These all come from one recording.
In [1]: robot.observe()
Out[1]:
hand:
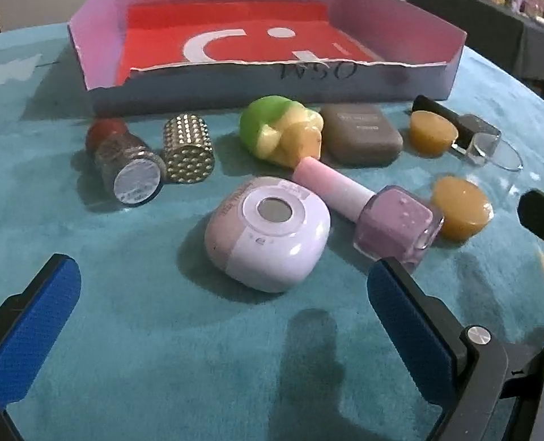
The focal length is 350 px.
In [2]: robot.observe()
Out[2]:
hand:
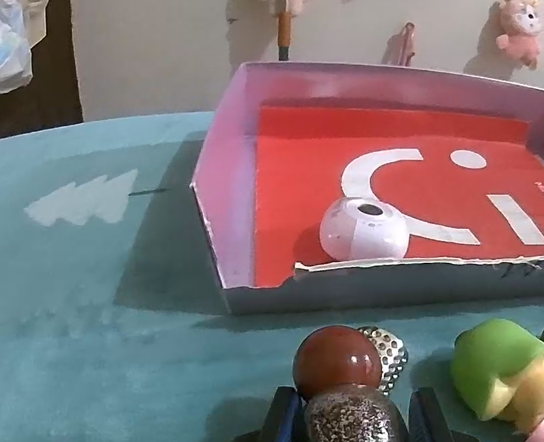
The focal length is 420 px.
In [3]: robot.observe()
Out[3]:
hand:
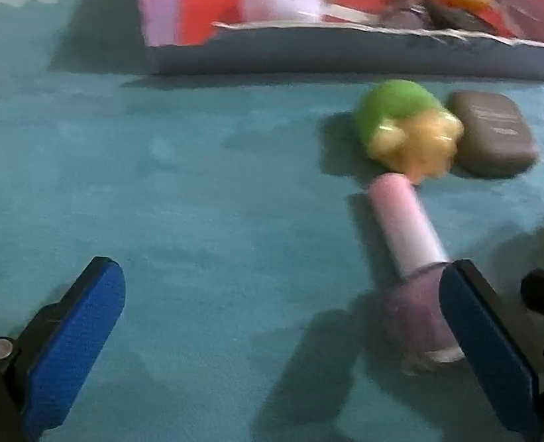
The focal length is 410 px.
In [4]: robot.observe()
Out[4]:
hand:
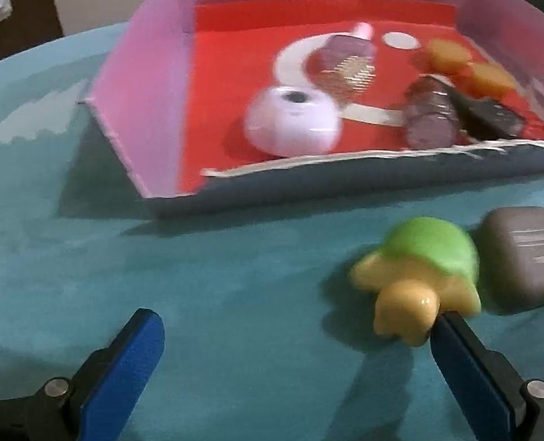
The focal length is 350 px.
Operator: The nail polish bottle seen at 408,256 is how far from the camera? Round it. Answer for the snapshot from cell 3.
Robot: around 14 cm
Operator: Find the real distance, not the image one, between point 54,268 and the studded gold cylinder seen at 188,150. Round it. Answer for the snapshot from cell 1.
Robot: around 9 cm
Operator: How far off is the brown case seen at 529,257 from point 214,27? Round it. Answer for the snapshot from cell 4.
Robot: around 29 cm
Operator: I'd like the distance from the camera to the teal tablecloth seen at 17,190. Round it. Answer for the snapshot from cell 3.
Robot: around 15 cm
